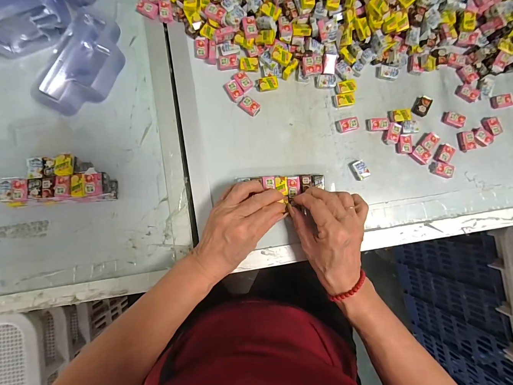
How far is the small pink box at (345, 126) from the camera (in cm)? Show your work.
Edge pixels: (335, 128), (358, 122)
Actual size ~ 3.2 cm
Size in pixels = sqrt((358 - 335)**2 + (128 - 122)**2) = 24 px
Focal length ~ 260 px
Distance = focal length * actual size / size in pixels = 260 * 3.2 / 24 = 34.7 cm
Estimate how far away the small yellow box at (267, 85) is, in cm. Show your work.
Edge pixels: (257, 84), (278, 84)
Actual size ~ 2.8 cm
Size in pixels = 278 - 257 = 21 px
Distance = focal length * actual size / size in pixels = 260 * 2.8 / 21 = 34.7 cm
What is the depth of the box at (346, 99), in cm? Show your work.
Edge pixels: (335, 102), (355, 99)
Actual size ~ 2.8 cm
Size in pixels = sqrt((355 - 335)**2 + (102 - 99)**2) = 20 px
Distance = focal length * actual size / size in pixels = 260 * 2.8 / 20 = 36.4 cm
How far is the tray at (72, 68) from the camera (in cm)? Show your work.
Edge pixels: (112, 19), (58, 111)
Actual size ~ 13.9 cm
Size in pixels = sqrt((112 - 58)**2 + (111 - 19)**2) = 107 px
Distance = focal length * actual size / size in pixels = 260 * 13.9 / 107 = 33.8 cm
